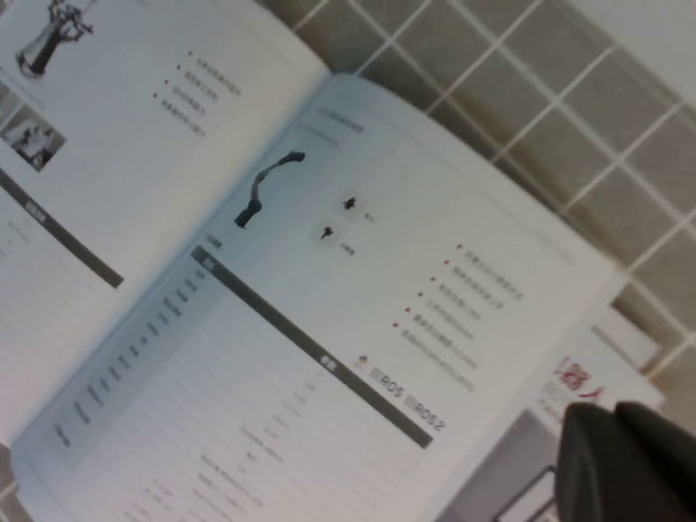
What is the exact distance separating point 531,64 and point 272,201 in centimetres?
17.3

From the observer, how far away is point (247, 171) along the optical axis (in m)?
0.399

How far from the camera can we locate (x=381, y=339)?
0.335 metres

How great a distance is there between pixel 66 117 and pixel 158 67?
6.6 centimetres

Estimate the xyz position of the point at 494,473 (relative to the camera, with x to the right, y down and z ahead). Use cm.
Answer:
(7.7, 10.3, 34.4)

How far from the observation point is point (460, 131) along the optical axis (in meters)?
0.384

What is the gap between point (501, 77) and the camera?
0.391 meters

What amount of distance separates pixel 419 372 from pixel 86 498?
0.613 ft

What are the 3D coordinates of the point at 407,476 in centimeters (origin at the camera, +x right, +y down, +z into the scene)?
(3.1, 10.2, 33.4)

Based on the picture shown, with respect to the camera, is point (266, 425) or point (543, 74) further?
point (543, 74)

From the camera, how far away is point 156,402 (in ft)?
1.146

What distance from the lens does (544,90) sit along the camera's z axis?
38.5cm

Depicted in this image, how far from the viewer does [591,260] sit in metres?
0.350

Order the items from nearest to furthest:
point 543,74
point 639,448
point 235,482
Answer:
point 639,448
point 235,482
point 543,74

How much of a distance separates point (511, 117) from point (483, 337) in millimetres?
132

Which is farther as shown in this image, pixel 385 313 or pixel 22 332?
pixel 22 332

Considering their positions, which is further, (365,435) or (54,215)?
(54,215)

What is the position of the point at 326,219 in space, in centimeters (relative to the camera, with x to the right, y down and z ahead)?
(-1.0, -3.1, 35.7)

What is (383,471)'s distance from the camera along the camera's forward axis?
333 millimetres

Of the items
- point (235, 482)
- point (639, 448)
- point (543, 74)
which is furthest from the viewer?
point (543, 74)

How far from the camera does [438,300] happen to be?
34.0cm

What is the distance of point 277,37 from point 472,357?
0.729 feet

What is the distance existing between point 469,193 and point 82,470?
25.4 centimetres
